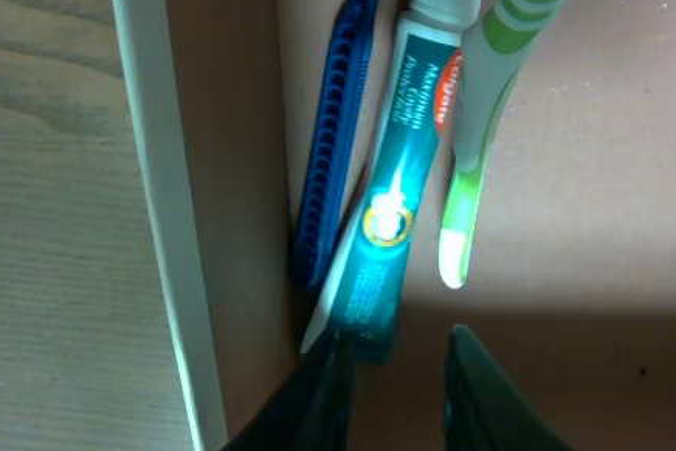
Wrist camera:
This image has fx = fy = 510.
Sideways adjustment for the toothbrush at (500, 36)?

right by 0.031 m

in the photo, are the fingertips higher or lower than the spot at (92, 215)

lower

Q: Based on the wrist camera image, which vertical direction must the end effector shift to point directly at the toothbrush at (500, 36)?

up

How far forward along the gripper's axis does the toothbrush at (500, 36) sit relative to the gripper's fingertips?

0.065 m

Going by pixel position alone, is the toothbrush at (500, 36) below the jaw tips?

no

